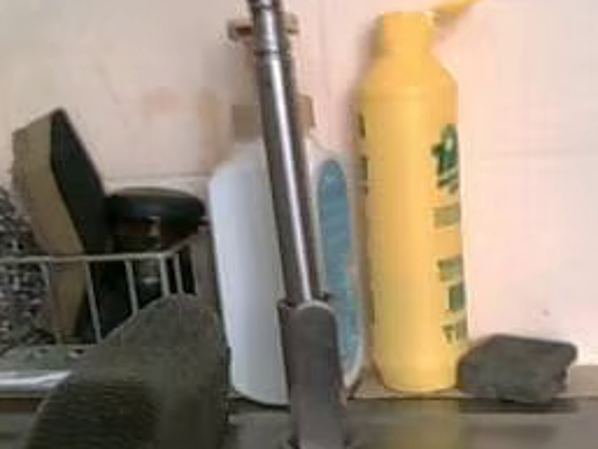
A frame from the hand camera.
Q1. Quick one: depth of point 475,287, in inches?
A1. The distance from the camera to point 475,287 is 19.7 in.

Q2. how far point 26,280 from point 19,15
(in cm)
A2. The distance of point 26,280 from point 19,15 is about 15.3 cm.

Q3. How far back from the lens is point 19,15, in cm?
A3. Point 19,15 sits 53.7 cm from the camera.

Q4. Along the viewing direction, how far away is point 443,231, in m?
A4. The camera sees point 443,231 at a depth of 0.467 m.

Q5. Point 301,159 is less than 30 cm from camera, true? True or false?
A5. False.

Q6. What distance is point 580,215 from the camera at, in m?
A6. In this image, the depth of point 580,215 is roughly 0.480 m.

